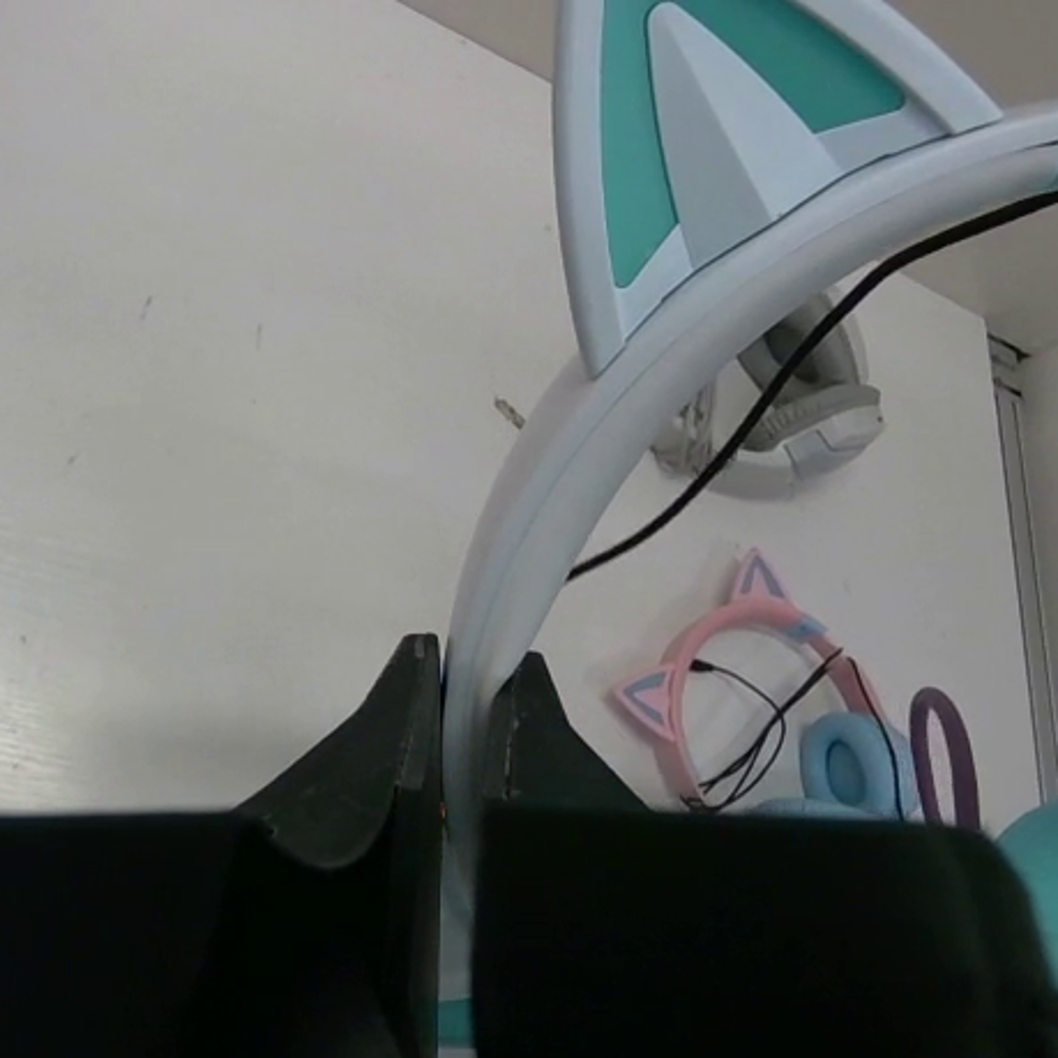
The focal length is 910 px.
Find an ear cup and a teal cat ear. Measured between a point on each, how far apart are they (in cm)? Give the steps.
Ear cup: pixel (854, 761), depth ~ 61.5 cm
Teal cat ear: pixel (706, 114), depth ~ 9.8 cm
Difference across the image ~ 28.1 cm
Depth difference = 61.5 - 9.8 = 51.7 cm
Distance = sqrt(difference across the image**2 + depth difference**2) = sqrt(28.1**2 + 51.7**2) = 58.8 cm
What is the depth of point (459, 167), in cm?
65.2
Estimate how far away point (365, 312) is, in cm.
58.2
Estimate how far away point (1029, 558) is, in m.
0.89
